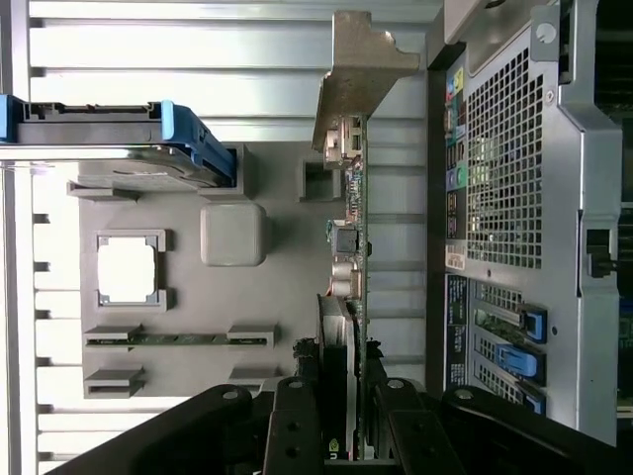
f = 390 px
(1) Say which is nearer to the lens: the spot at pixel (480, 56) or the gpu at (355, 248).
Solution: gpu at (355, 248)
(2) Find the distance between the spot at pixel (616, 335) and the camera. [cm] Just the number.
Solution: 15.7
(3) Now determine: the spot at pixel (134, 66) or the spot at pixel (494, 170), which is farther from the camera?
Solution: spot at pixel (134, 66)
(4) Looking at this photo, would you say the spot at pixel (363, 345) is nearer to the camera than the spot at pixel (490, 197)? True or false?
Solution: true
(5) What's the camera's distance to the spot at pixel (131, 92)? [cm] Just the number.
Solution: 32.0
